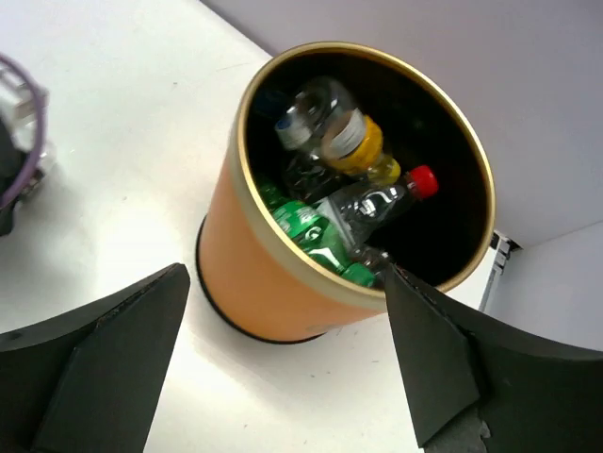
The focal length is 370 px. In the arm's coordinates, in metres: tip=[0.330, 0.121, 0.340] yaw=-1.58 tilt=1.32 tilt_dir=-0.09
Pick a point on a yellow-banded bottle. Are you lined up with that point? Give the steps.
Yellow-banded bottle: at (351, 142)
Spot straight below the gripper: (206, 352)
Offset right in the image ≈ 0.089 m
Offset up in the image ≈ 0.165 m
Image right, in the arm's axes = (cos(yaw), sin(yaw)) = (cos(-1.58), sin(-1.58)) = (-0.009, -1.000)
Image up, in the arm's axes = (-sin(yaw), cos(yaw)) = (1.000, -0.009)
Move = offset right × image right + offset up × image up = 0.089 × (-0.009, -1.000) + 0.165 × (1.000, -0.009) = (0.164, -0.090) m
Target = tip + move = (0.330, 0.121) + (0.164, -0.090) = (0.494, 0.031) m
Length of the move = √(0.164² + (-0.090)²) = 0.187 m
Lined up (within 0.02 m)? 0.187 ≥ 0.02, so no
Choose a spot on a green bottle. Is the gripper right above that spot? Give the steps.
Green bottle: at (306, 231)
Spot straight below the gripper: (206, 352)
Offset right in the image ≈ 0.051 m
Offset up in the image ≈ 0.077 m
Image right, in the arm's axes = (cos(yaw), sin(yaw)) = (cos(-1.58), sin(-1.58)) = (-0.009, -1.000)
Image up, in the arm's axes = (-sin(yaw), cos(yaw)) = (1.000, -0.009)
Move = offset right × image right + offset up × image up = 0.051 × (-0.009, -1.000) + 0.077 × (1.000, -0.009) = (0.077, -0.052) m
Target = tip + move = (0.330, 0.121) + (0.077, -0.052) = (0.407, 0.069) m
Length of the move = √(0.077² + (-0.052)²) = 0.093 m
Lined up (within 0.02 m)? 0.093 ≥ 0.02, so no
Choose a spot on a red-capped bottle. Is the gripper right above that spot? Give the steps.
Red-capped bottle: at (386, 198)
Spot straight below the gripper: (206, 352)
Offset right in the image ≈ 0.138 m
Offset up in the image ≈ 0.131 m
Image right, in the arm's axes = (cos(yaw), sin(yaw)) = (cos(-1.58), sin(-1.58)) = (-0.009, -1.000)
Image up, in the arm's axes = (-sin(yaw), cos(yaw)) = (1.000, -0.009)
Move = offset right × image right + offset up × image up = 0.138 × (-0.009, -1.000) + 0.131 × (1.000, -0.009) = (0.130, -0.139) m
Target = tip + move = (0.330, 0.121) + (0.130, -0.139) = (0.460, -0.018) m
Length of the move = √(0.130² + (-0.139)²) = 0.190 m
Lined up (within 0.02 m)? 0.190 ≥ 0.02, so no
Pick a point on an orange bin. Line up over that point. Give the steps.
Orange bin: at (250, 274)
Spot straight below the gripper: (206, 352)
Offset right in the image ≈ 0.013 m
Offset up in the image ≈ 0.045 m
Image right, in the arm's axes = (cos(yaw), sin(yaw)) = (cos(-1.58), sin(-1.58)) = (-0.009, -1.000)
Image up, in the arm's axes = (-sin(yaw), cos(yaw)) = (1.000, -0.009)
Move = offset right × image right + offset up × image up = 0.013 × (-0.009, -1.000) + 0.045 × (1.000, -0.009) = (0.045, -0.013) m
Target = tip + move = (0.330, 0.121) + (0.045, -0.013) = (0.375, 0.108) m
Length of the move = √(0.045² + (-0.013)²) = 0.047 m
Lined up before the move (within 0.02 m)? 0.047 ≥ 0.02, so no
